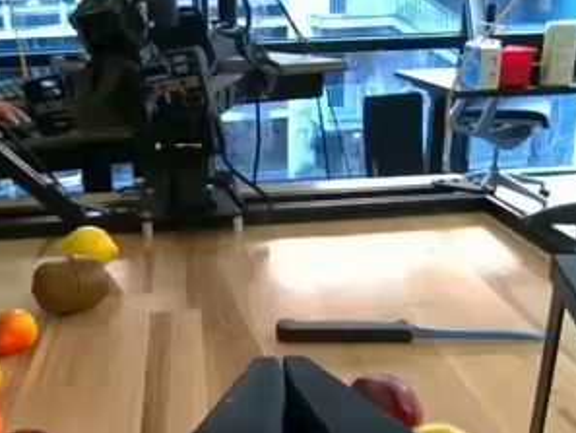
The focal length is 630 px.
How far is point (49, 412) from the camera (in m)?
0.421
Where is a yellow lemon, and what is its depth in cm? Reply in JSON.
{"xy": [86, 241], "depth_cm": 58.7}
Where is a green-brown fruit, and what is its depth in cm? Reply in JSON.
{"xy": [72, 282], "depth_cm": 54.3}
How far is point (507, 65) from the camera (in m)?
2.267
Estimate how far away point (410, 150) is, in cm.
349.9
